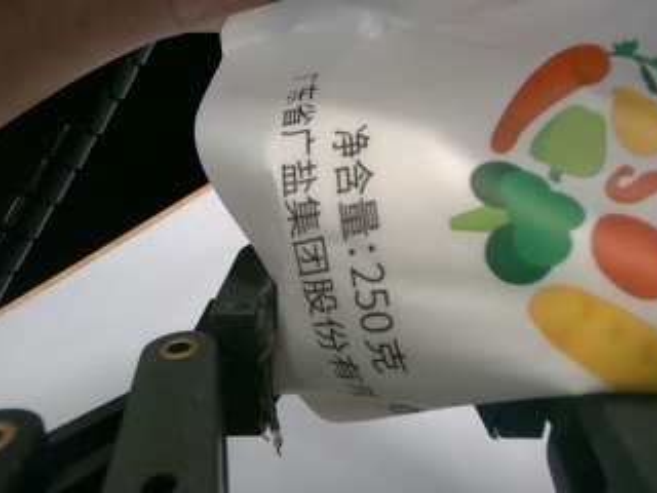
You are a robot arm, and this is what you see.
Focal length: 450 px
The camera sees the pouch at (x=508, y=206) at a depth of 6 cm.
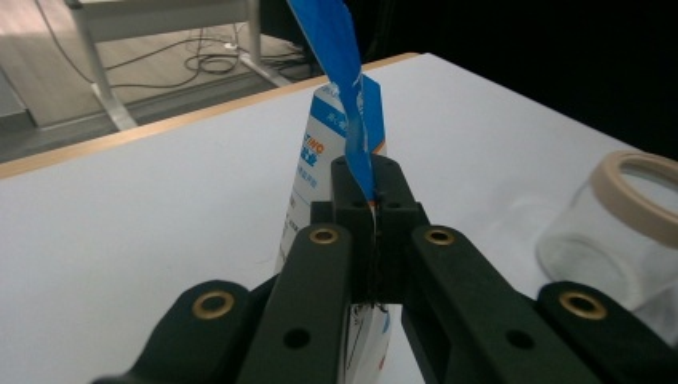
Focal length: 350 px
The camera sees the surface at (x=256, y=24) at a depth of 179 cm.
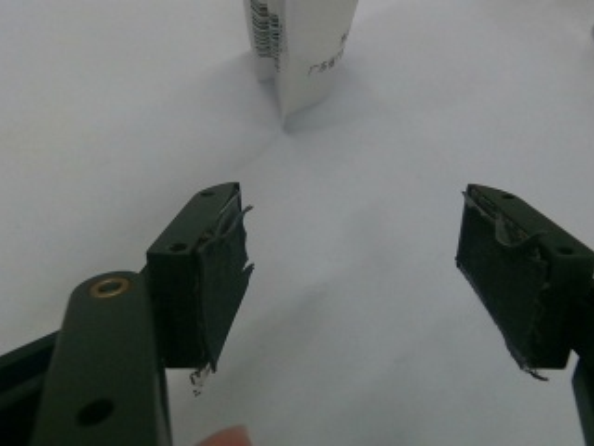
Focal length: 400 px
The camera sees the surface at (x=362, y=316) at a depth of 14 cm.
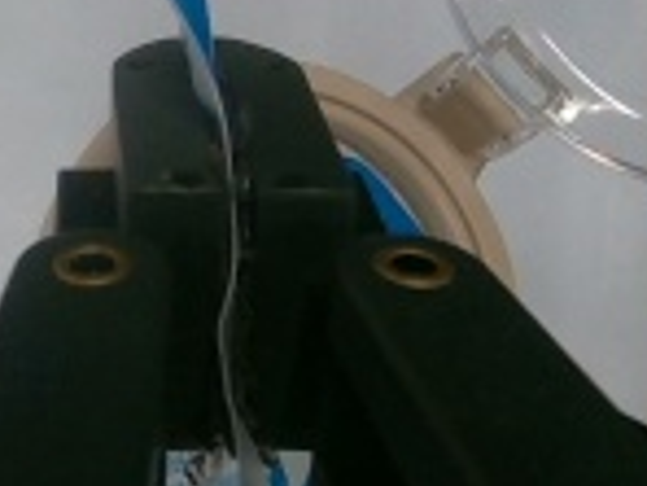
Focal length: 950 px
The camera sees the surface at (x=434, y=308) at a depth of 8 cm.
